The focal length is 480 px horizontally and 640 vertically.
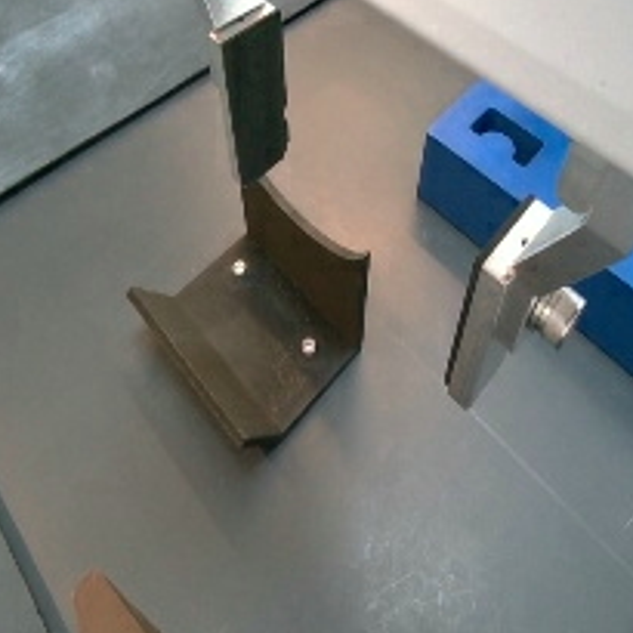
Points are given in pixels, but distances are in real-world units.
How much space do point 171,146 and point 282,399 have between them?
0.764 feet

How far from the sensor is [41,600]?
26.7 centimetres

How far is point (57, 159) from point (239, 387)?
0.832ft

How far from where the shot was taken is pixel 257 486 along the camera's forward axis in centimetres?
29.7

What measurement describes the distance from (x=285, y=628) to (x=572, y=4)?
256 millimetres

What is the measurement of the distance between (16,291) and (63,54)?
173mm

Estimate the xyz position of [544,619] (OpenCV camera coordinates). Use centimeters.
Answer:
(12.8, 12.7, 25.8)

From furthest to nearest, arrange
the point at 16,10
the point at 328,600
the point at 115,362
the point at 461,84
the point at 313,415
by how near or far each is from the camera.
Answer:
the point at 461,84 → the point at 16,10 → the point at 115,362 → the point at 313,415 → the point at 328,600

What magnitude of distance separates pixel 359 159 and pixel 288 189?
70 mm

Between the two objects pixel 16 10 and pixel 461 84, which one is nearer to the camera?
pixel 16 10

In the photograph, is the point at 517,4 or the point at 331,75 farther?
the point at 331,75

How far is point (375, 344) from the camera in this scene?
34.4cm

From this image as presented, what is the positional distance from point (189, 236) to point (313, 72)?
19.9cm

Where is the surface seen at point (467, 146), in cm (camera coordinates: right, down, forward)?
(11.5, -9.7, 36.7)

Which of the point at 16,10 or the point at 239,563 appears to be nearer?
the point at 239,563

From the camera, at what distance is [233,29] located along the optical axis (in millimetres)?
133

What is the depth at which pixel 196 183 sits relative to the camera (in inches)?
16.75

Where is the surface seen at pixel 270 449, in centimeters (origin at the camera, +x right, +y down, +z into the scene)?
(-3.0, 6.4, 30.8)

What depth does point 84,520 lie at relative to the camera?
28.8 centimetres

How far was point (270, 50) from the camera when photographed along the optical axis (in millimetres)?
141

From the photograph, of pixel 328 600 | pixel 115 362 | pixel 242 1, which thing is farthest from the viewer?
pixel 115 362

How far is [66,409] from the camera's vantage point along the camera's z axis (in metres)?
0.324

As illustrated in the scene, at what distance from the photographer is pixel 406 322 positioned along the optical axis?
35.3cm
